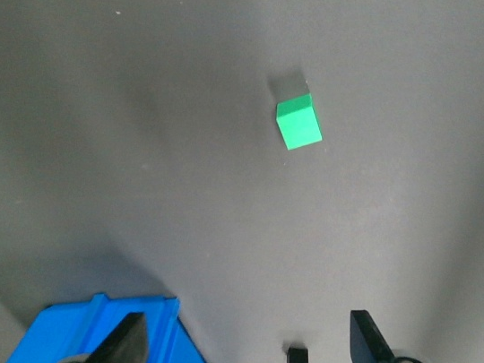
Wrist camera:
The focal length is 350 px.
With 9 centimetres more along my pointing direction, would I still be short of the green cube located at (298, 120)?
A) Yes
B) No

A

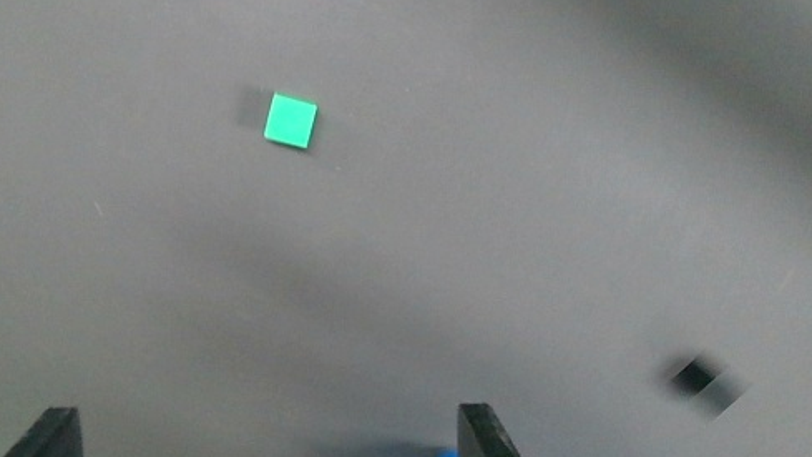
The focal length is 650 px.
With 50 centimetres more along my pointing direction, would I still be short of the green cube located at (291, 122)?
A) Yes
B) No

B

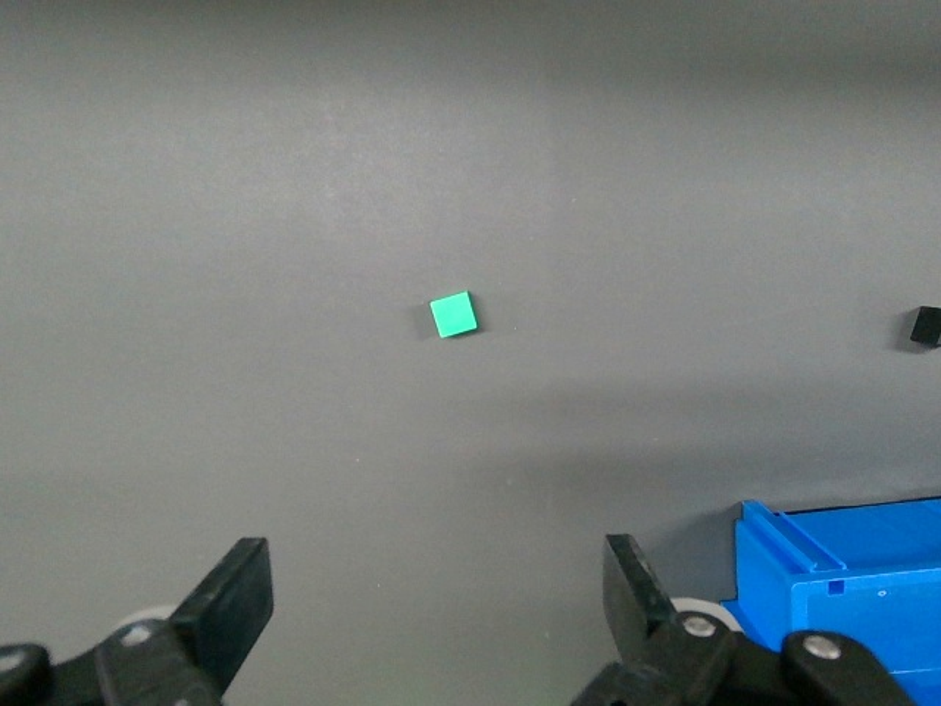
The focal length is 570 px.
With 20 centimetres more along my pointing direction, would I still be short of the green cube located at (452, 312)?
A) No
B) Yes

B

